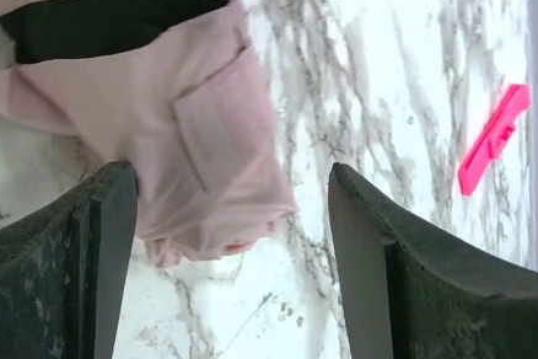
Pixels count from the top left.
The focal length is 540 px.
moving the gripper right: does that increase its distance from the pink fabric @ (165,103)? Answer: Yes
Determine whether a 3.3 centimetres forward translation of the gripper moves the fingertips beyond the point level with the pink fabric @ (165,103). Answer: Yes
